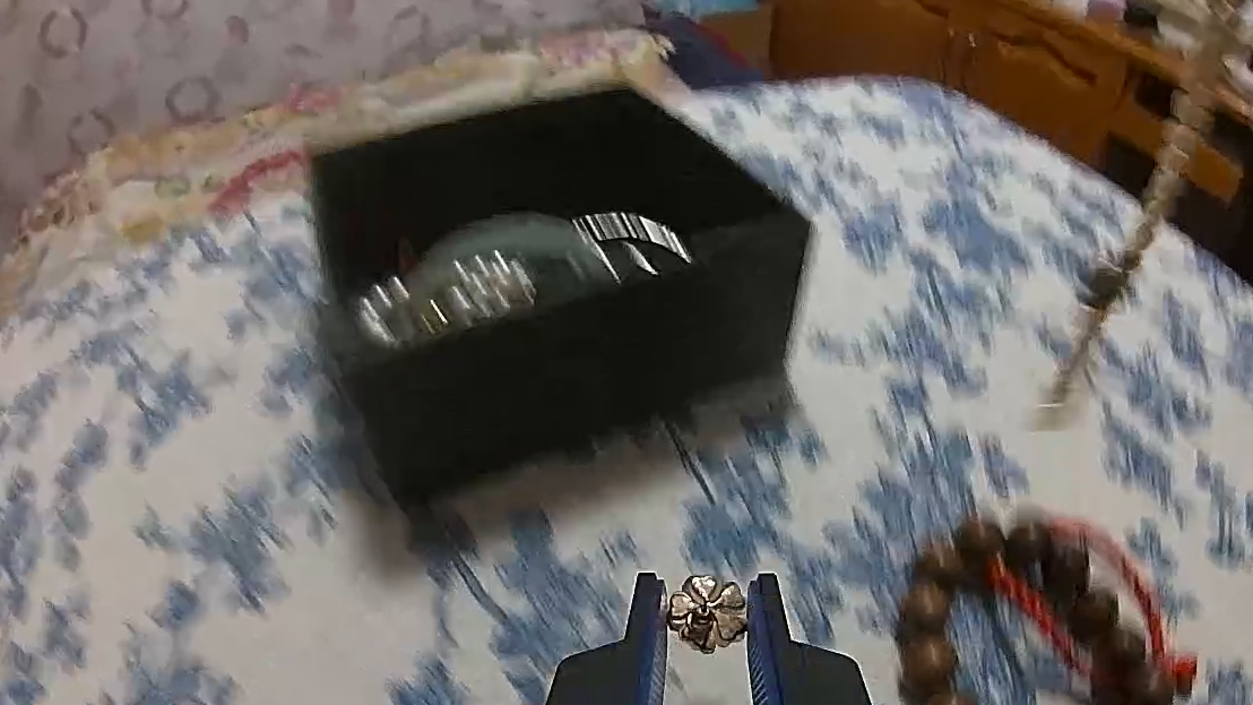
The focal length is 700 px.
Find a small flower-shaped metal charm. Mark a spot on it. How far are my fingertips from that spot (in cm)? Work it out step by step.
Where the fingertips would meet: at (707, 604), depth ~ 13.1 cm
Small flower-shaped metal charm: at (707, 613), depth ~ 13.0 cm
Ahead = object depth - fingertip depth = 13.0 - 13.1 = -0.1 cm
Right of the fingertips ~ 0.0 cm
Down from the fingertips ~ 0.2 cm
Total distance = sqrt(ahead**2 + right**2 + down**2) = sqrt((-0.1)**2 + 0.0**2 + 0.2**2) = 0.2 cm
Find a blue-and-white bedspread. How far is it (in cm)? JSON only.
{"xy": [145, 613], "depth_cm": 14.1}
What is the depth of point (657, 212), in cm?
25.9
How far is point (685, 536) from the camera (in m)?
0.179
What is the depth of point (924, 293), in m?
0.263
